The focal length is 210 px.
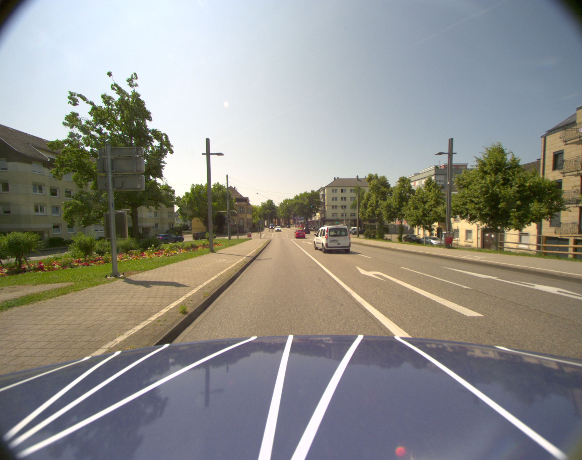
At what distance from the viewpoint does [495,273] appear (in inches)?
300

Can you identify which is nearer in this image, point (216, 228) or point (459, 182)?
point (459, 182)

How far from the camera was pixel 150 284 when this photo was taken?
607 cm

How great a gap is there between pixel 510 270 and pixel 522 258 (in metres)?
3.81

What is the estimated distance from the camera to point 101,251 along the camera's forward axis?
12.4m

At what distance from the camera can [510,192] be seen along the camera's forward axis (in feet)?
41.0

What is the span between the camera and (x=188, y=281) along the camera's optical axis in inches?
257

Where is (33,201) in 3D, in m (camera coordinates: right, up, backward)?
(-33.35, 3.69, -26.82)

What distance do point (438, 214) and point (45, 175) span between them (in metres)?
48.6

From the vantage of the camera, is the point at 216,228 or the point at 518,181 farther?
the point at 216,228

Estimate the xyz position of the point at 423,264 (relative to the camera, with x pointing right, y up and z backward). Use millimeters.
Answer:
(6098, -1591, -9486)

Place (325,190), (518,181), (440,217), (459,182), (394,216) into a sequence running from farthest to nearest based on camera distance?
(325,190) → (394,216) → (440,217) → (459,182) → (518,181)

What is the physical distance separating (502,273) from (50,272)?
17.7m

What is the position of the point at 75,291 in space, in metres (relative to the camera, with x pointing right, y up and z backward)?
(-5.54, -1.57, -5.30)

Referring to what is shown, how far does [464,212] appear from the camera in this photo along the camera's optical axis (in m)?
15.5

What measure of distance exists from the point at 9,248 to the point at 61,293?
19.1ft

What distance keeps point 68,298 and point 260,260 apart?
7.98 metres

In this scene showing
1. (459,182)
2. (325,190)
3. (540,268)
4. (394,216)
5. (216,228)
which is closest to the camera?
(540,268)

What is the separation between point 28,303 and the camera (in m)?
4.33

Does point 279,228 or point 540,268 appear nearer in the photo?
point 540,268

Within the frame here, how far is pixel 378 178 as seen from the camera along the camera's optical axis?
118 feet

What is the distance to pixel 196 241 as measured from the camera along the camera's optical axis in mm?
36061

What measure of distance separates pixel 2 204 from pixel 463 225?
6196 cm
